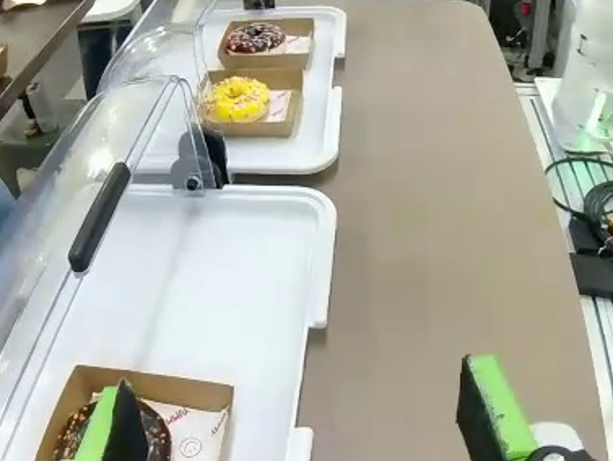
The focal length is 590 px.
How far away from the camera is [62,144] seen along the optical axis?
0.495 m

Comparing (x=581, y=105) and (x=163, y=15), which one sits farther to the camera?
(x=581, y=105)

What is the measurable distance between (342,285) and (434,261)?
0.327ft

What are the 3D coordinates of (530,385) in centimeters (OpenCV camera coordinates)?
(19.9, 13.5, 48.2)

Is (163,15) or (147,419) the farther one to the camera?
(163,15)

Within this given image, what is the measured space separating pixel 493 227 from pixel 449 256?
0.070 meters

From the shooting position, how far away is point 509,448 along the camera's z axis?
10.5 cm

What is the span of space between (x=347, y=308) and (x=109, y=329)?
0.226m

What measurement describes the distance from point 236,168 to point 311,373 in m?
0.268

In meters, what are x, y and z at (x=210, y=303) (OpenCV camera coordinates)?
(-0.091, 0.070, 0.553)

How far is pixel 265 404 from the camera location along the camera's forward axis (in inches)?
18.60

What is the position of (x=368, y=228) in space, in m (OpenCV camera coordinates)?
(0.066, -0.002, 0.627)

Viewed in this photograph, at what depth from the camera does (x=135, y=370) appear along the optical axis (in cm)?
49.9

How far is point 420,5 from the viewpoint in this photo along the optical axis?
1.042 m

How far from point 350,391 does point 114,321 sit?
23.2cm

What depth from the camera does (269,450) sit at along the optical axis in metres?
0.442

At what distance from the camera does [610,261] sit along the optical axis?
2.449ft

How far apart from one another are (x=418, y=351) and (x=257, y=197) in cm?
24.0

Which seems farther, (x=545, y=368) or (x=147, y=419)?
(x=545, y=368)

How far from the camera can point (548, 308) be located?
0.541m

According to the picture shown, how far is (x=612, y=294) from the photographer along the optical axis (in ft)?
2.337

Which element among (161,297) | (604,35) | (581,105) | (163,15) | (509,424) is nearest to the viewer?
(509,424)

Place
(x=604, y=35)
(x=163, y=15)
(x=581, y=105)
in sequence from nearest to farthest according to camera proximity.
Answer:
(x=163, y=15)
(x=604, y=35)
(x=581, y=105)
